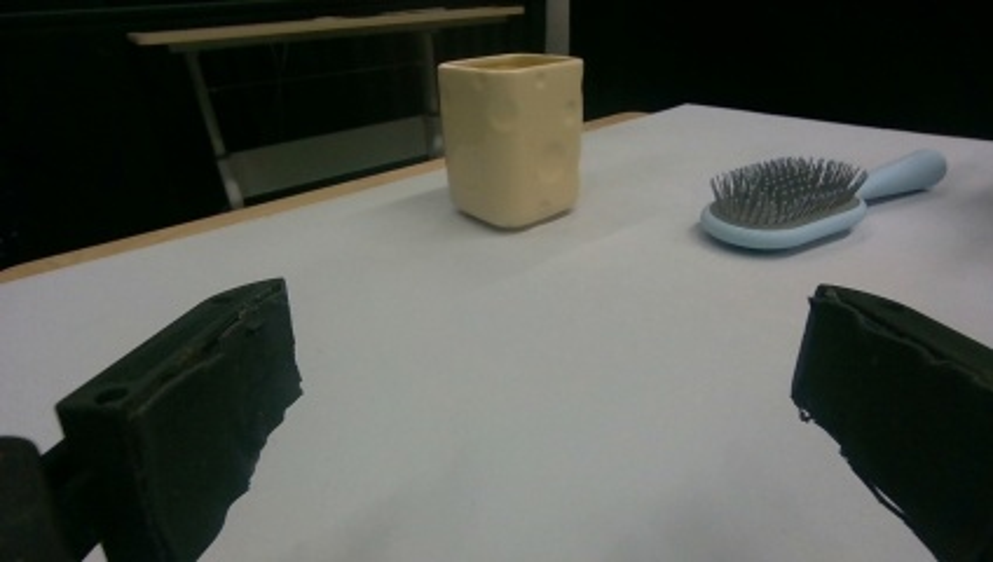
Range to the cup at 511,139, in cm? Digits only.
34.0
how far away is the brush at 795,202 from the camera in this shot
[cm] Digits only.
32.7
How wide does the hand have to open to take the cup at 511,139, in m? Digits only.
0.100
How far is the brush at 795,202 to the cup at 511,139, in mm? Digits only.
189
